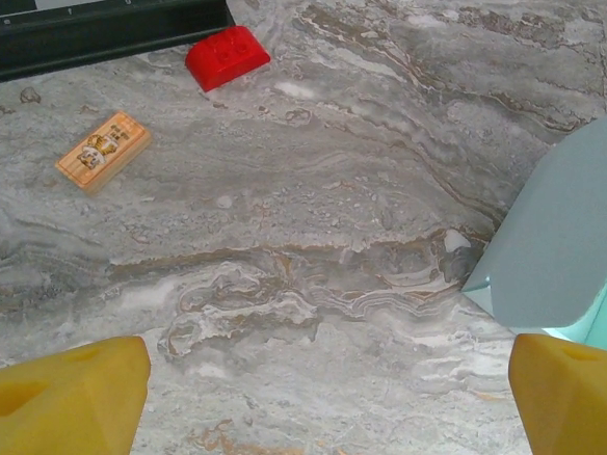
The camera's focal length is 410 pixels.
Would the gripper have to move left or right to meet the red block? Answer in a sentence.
To reach the red block, the hand has to go left.
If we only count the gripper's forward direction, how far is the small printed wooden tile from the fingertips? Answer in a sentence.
The small printed wooden tile lies ahead of the gripper tips, along the gripper axis, by 21.0 cm.
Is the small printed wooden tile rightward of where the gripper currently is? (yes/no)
no
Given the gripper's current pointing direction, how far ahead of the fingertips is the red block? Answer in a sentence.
The remaining forward travel before the fingers are even with the red block is 27.5 cm.
